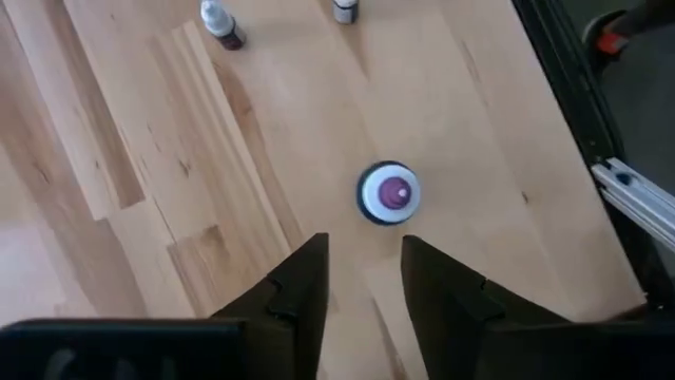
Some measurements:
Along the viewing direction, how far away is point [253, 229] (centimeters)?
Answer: The depth is 25.6 centimeters.
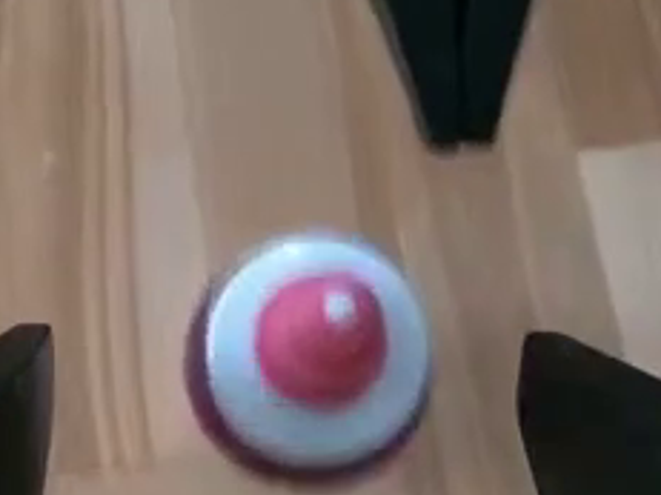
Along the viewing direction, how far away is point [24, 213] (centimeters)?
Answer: The depth is 20.8 centimeters.
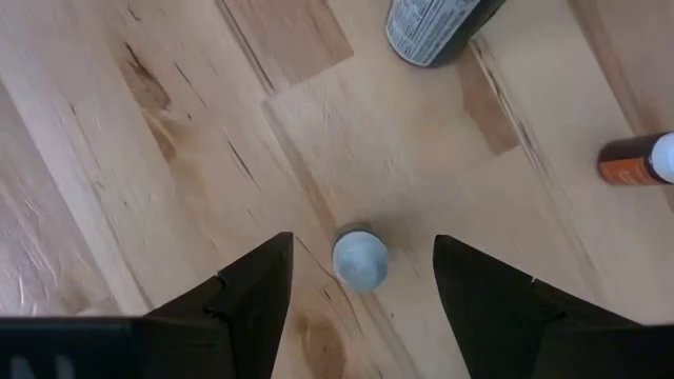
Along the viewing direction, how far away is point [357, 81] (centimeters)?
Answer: The depth is 13.8 centimeters.
